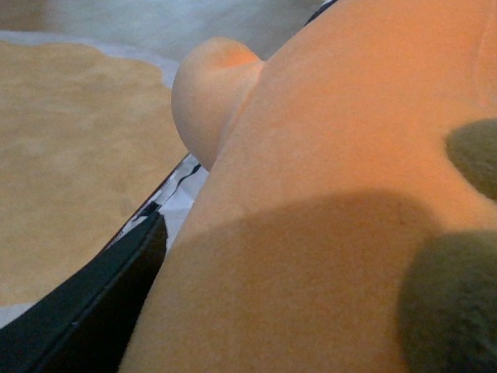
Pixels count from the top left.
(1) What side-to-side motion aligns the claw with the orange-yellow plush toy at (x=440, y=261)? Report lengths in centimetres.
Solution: right 1.7
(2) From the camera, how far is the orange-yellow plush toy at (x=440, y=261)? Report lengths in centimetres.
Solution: 6.9
